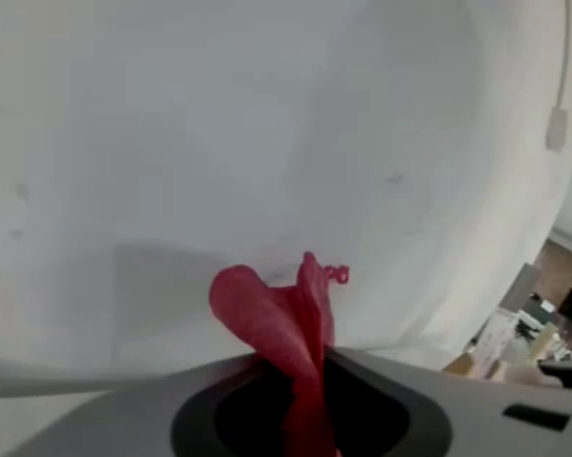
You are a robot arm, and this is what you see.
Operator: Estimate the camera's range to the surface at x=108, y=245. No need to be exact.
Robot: 10 cm
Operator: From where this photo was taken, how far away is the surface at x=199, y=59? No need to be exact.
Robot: 9 cm
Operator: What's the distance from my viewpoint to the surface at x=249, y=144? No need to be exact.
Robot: 11 cm
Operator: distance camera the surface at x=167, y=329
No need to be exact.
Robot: 14 cm
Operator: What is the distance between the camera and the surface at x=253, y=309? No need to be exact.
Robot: 9 cm
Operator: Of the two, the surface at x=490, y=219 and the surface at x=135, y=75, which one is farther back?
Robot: the surface at x=490, y=219
